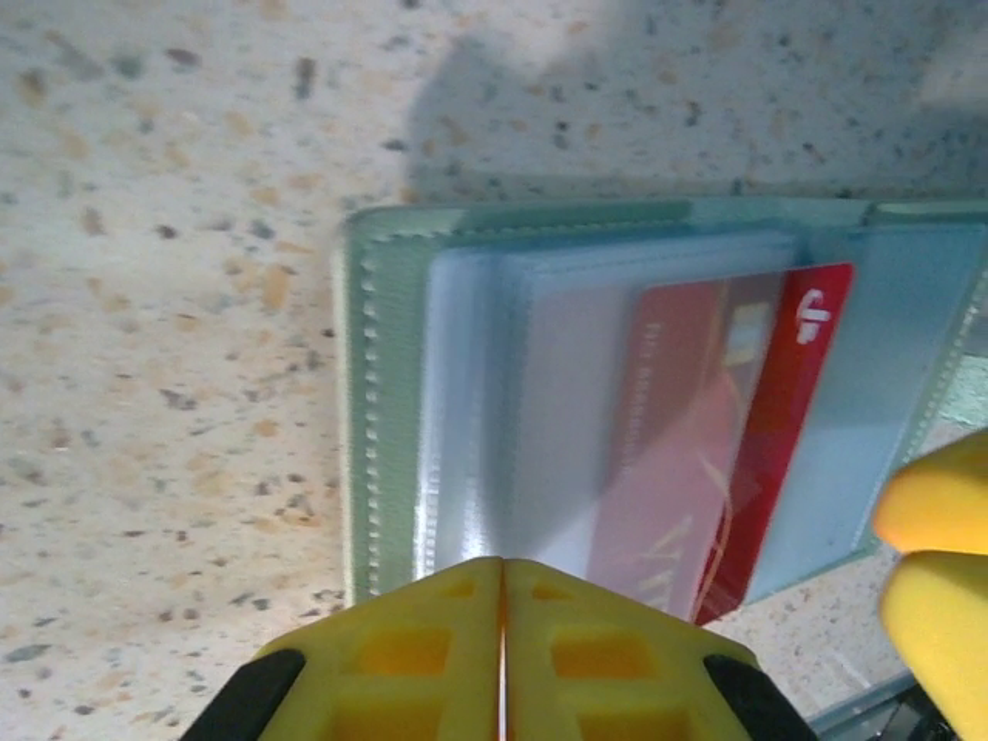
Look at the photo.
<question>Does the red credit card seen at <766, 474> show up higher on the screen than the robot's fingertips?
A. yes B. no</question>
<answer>A</answer>
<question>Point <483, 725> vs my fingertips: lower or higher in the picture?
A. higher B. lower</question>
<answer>B</answer>
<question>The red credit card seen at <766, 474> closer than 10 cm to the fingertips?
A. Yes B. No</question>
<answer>A</answer>
